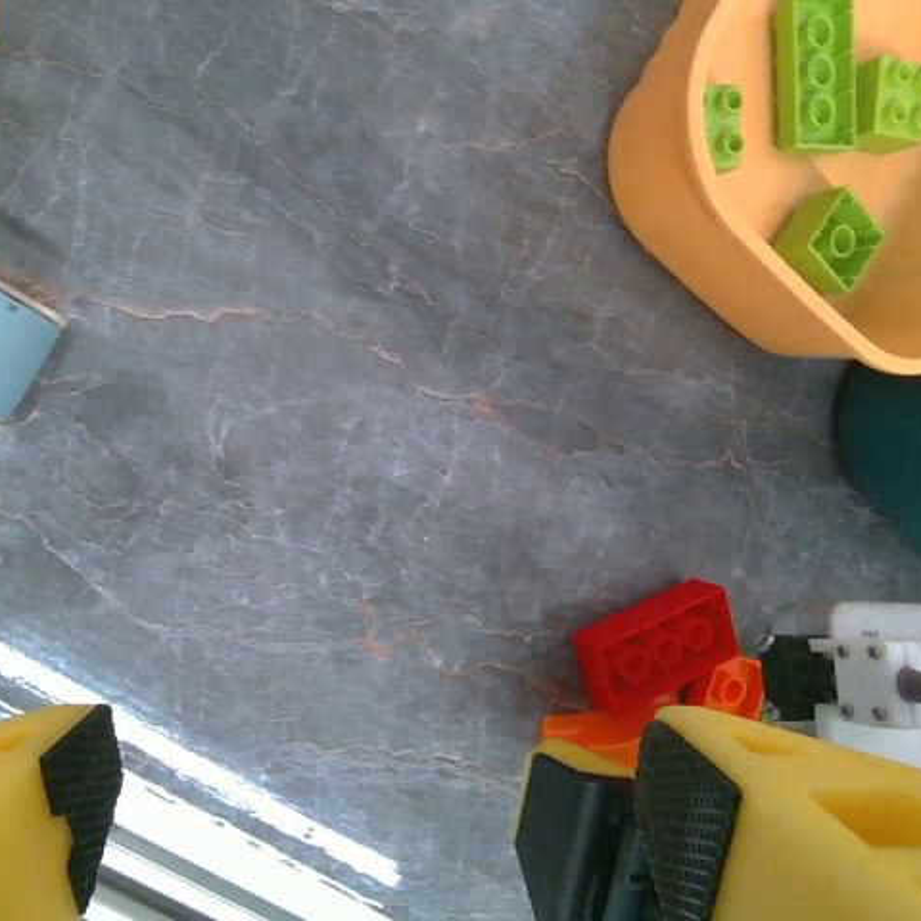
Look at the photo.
Gripper-to-lime green brick at (827, 240) alignment offset, please. Answer: 0.185 m to the right, 0.020 m up
can u tell if the light orange tub at (918, 311) is left or right of gripper Answer: Right
How much reach is still needed along the approach axis to get level with the light orange tub at (918, 311)? Answer: About 0.234 m
How far must I push the gripper forward so the fingertips line up with the lime green brick at (827, 240)? Answer: About 0.252 m
